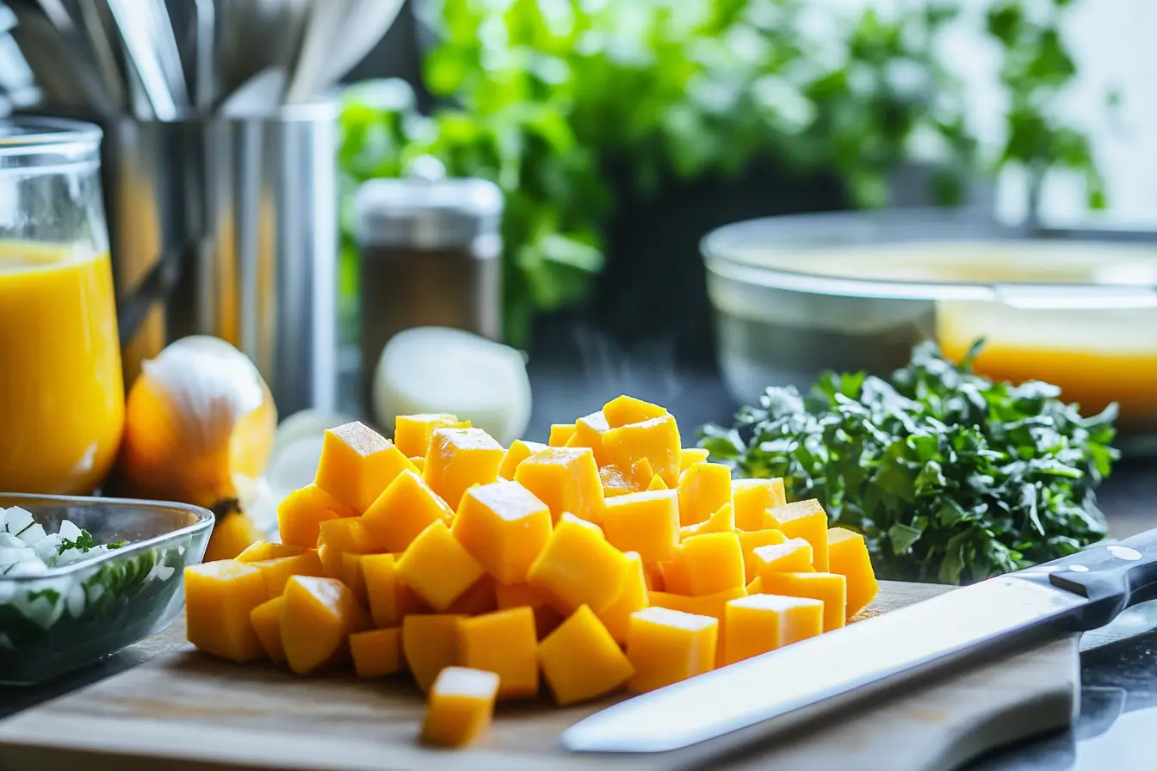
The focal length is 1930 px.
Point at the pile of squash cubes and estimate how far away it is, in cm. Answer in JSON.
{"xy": [528, 563], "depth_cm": 55.6}
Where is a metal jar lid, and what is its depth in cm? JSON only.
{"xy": [430, 212], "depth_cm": 89.6}
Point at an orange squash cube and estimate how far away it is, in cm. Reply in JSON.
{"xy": [357, 464], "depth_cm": 58.8}
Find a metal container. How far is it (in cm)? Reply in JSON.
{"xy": [232, 239], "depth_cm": 80.1}
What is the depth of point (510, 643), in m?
0.544
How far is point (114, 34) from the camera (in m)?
0.737
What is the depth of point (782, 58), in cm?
111.7
